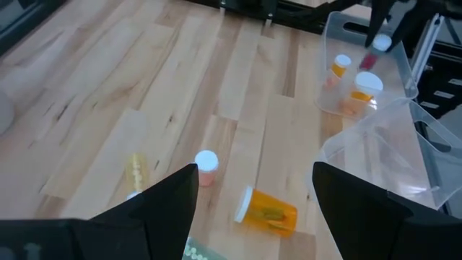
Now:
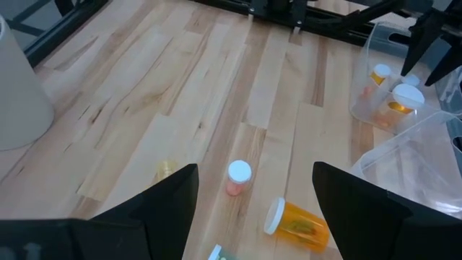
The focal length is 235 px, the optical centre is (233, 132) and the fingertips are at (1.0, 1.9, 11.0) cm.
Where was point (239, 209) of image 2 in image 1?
[209, 199]
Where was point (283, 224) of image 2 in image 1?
[252, 212]
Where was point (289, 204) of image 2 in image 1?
[258, 192]
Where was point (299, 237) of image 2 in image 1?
[269, 224]
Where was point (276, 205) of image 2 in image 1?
[244, 193]
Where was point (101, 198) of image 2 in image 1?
[66, 196]
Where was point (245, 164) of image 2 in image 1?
[213, 154]
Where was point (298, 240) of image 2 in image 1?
[268, 226]
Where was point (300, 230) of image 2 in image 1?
[270, 217]
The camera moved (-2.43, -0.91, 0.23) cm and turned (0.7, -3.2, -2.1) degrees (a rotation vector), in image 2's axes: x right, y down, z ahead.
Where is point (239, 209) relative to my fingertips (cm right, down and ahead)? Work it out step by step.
Match in image 1: (209, 199)
Lens distortion: small
Corrected for the turn = (209, 199) rotated by (-0.7, 3.2, 2.1) degrees = (220, 201)
Shift in x = 220 - 239 = -19 px
Pixels from centre = 220 - 233 = -13 px
Depth = (focal length * move right - pixels from centre * move ahead) / shift = (235 * (-2.43) - (-13) * 0.23) / (-19) = (-571.05 - (-2.99)) / (-19) = -568.06 / (-19) = 29.9 cm
Right of the camera = (x - centre x) * depth / focal length = (239 - 233) * 29.9 / 235 = 0.8 cm
Down from the camera = (y - centre y) * depth / focal length = (209 - 132) * 29.9 / 235 = 9.8 cm
From the fingertips = (right, down, depth) - fingertips = (0.8, 9.8, 29.9) - (1.0, 1.9, 11.0) = (-0.2, 7.9, 18.9) cm
If I closed now, would that point be between the fingertips? no
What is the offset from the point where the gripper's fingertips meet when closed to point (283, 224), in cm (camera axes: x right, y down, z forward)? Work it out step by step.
Match in image 1: (252, 212)
Lens distortion: small
Corrected for the turn = (252, 212) rotated by (-0.7, 3.2, 2.1) degrees = (262, 217)
Shift in x = 262 - 283 = -21 px
Pixels from centre = 262 - 233 = 29 px
Depth = (focal length * move right - pixels from centre * move ahead) / shift = (235 * (-2.43) - 29 * 0.23) / (-21) = (-571.05 - 6.67) / (-21) = -577.72 / (-21) = 27.5 cm
Right of the camera = (x - centre x) * depth / focal length = (283 - 233) * 27.5 / 235 = 5.9 cm
Down from the camera = (y - centre y) * depth / focal length = (224 - 132) * 27.5 / 235 = 10.8 cm
From the fingertips = (right, down, depth) - fingertips = (5.9, 10.8, 27.5) - (1.0, 1.9, 11.0) = (4.9, 8.9, 16.5) cm
If I closed now, would that point be between the fingertips? no
